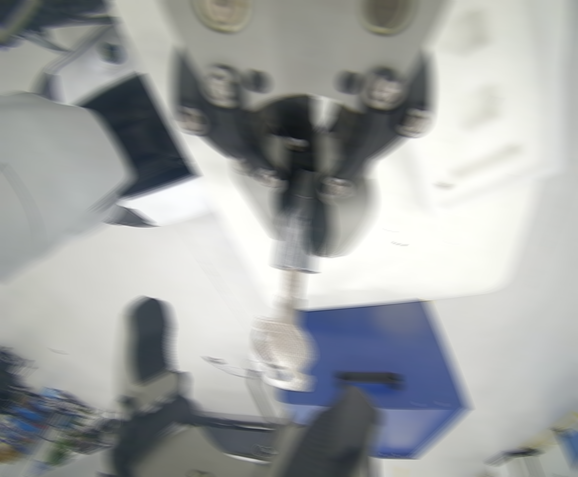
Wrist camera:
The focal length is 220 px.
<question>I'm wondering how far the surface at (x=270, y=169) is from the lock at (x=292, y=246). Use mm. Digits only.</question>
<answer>39</answer>
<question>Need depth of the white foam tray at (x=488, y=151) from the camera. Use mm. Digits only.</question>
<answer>306</answer>
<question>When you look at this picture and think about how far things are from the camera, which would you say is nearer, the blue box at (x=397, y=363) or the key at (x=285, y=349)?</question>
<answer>key</answer>
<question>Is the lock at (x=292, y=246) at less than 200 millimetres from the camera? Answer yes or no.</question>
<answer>Yes.</answer>
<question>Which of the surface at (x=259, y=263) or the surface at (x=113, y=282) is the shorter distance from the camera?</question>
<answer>surface at (x=259, y=263)</answer>
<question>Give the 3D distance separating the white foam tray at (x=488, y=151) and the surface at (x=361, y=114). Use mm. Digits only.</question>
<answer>364</answer>
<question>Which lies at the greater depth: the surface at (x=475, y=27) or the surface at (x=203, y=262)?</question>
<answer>surface at (x=203, y=262)</answer>
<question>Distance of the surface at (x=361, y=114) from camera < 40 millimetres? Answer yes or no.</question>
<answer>No.</answer>
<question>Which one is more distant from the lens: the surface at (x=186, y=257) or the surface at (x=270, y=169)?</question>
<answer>surface at (x=186, y=257)</answer>
